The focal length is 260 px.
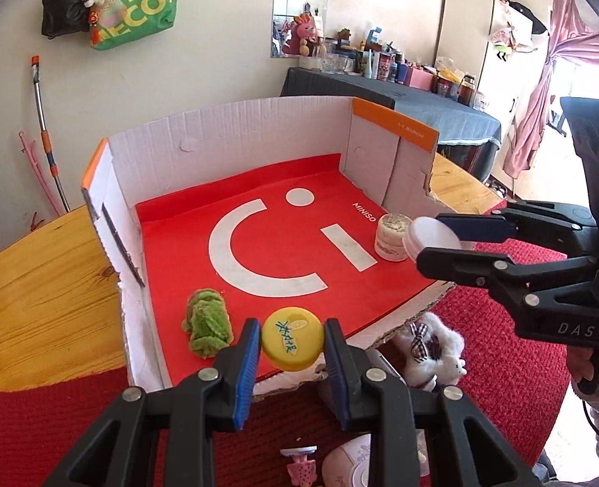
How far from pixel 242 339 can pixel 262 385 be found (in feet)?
0.120

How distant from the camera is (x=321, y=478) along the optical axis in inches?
4.05

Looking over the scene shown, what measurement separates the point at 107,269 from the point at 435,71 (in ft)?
6.222

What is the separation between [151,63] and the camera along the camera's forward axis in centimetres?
74.9

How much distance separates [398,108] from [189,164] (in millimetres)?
733

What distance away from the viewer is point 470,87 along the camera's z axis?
1.079m

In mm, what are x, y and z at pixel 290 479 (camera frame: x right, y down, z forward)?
(-4, 136, 104)

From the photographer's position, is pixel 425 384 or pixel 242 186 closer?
pixel 425 384

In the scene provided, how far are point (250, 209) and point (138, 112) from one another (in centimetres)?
101.6

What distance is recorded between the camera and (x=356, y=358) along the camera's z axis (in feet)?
0.285

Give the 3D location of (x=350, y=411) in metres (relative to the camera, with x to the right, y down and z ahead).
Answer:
(0.016, 0.050, 0.065)

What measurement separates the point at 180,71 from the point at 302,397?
1.206m

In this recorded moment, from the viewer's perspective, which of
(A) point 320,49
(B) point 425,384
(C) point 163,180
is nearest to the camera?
(B) point 425,384

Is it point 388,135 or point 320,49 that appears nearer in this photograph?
point 388,135

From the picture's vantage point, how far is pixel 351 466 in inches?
3.79

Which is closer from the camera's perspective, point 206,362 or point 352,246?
point 206,362

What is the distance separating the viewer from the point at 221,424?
0.061 meters

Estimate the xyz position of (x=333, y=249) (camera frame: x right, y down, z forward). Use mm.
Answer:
(31, 5, 239)

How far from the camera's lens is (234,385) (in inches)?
2.77

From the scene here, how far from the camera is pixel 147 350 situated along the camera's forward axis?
13.7 cm

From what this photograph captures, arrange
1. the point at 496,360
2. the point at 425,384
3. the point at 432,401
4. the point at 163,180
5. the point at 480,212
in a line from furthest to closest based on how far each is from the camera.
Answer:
1. the point at 480,212
2. the point at 163,180
3. the point at 496,360
4. the point at 425,384
5. the point at 432,401

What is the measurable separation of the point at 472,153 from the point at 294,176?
1628 millimetres

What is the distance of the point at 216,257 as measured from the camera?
0.223 metres
